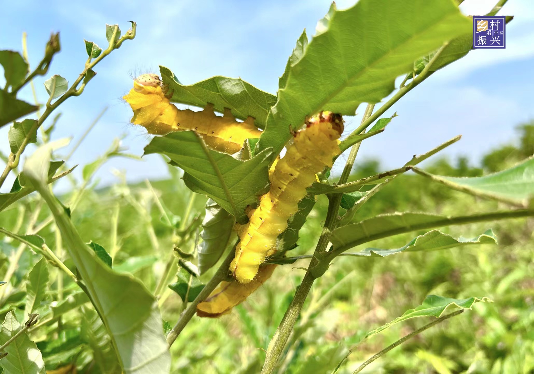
Input: Looking at the picture, what's the actual width of the caterpillar body segment seen at (286, 192)? Reply in plain English.
Output: 1.2 cm or so.
Input: So how far is the green leaf seen at (405, 225) from the caterpillar body segment seen at (286, 192)? Reply in plain English.
Output: Just about 4.5 cm.
